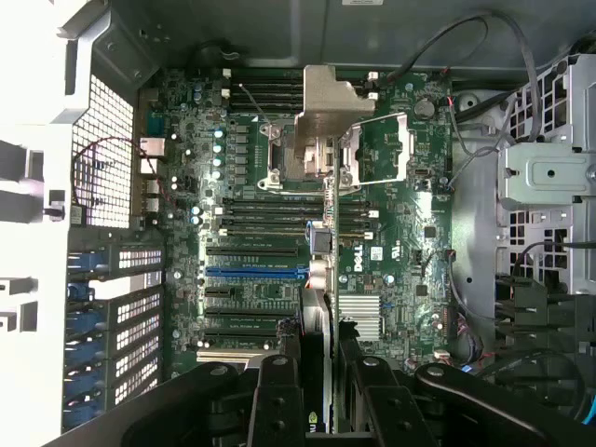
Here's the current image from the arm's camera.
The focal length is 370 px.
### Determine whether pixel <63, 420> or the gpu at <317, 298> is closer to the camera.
The gpu at <317, 298>.

